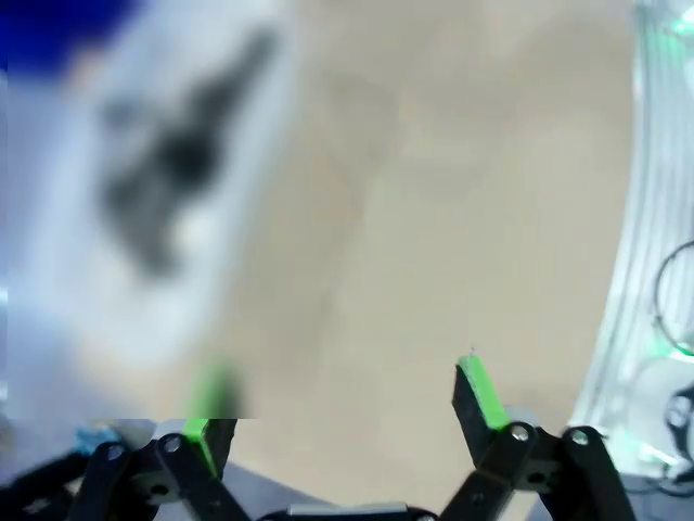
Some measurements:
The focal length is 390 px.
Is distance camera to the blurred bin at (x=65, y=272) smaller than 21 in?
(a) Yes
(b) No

(a) Yes

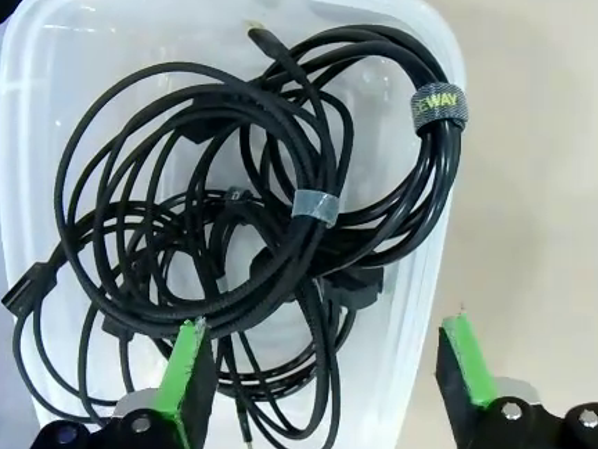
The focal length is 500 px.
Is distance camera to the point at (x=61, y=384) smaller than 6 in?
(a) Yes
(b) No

(b) No

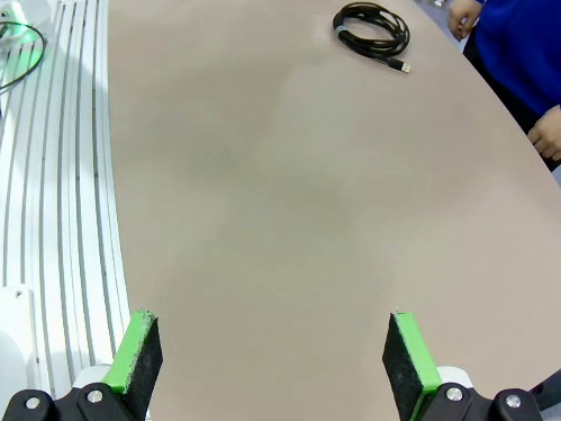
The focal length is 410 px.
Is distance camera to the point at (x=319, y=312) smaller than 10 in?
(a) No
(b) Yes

(a) No

